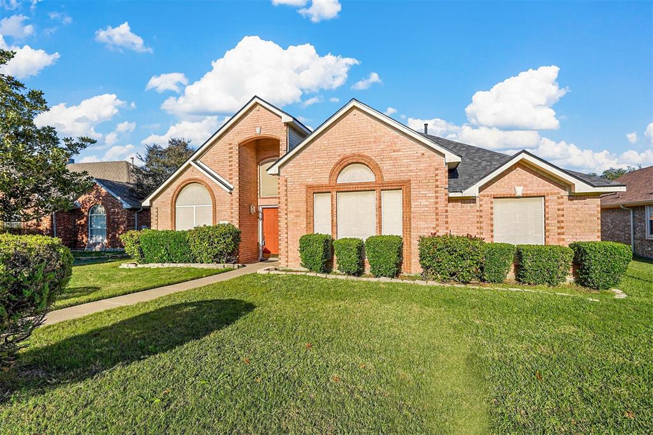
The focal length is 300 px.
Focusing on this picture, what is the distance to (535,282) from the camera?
8.80 meters

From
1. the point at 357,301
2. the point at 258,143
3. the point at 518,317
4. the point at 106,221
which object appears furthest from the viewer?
the point at 106,221

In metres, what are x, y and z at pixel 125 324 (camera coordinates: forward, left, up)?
(5.43, 3.62, -1.94)

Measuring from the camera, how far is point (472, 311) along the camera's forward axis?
20.6 ft

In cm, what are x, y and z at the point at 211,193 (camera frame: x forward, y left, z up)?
(1361, 520, 108)

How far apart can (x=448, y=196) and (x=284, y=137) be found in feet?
25.1

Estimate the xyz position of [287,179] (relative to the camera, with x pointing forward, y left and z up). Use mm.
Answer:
(11617, 1514, 1465)

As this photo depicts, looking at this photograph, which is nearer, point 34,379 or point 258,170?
point 34,379

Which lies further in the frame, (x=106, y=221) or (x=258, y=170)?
(x=106, y=221)

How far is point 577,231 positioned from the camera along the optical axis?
9258mm

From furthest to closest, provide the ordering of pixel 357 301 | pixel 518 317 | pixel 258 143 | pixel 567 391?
pixel 258 143 → pixel 357 301 → pixel 518 317 → pixel 567 391

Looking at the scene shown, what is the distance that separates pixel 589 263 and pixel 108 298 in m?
12.7

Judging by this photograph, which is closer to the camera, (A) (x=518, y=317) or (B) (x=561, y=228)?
(A) (x=518, y=317)

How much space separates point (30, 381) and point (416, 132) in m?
10.3

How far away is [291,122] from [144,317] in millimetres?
10143

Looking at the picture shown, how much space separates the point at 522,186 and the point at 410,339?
295 inches

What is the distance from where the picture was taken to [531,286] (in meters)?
8.63

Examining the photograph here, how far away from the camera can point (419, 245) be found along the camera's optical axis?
9.46m

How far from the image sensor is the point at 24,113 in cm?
1351

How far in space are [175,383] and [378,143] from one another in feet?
29.9

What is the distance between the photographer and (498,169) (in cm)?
950

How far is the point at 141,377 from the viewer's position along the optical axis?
3613mm

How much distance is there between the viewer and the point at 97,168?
1412 inches
